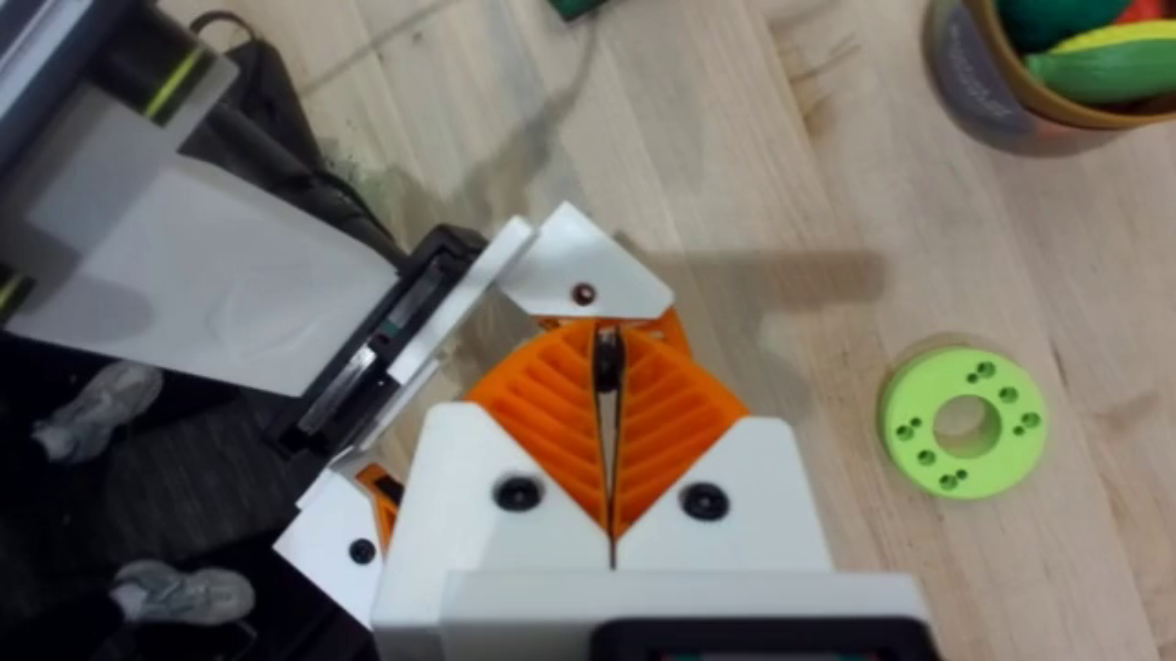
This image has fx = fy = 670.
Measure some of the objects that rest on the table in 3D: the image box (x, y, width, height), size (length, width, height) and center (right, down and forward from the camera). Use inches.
lime green plastic ring: [878, 347, 169, 152]; [3.5, 3.3, 0.8]; [8.4, 2.0, 15.3] in

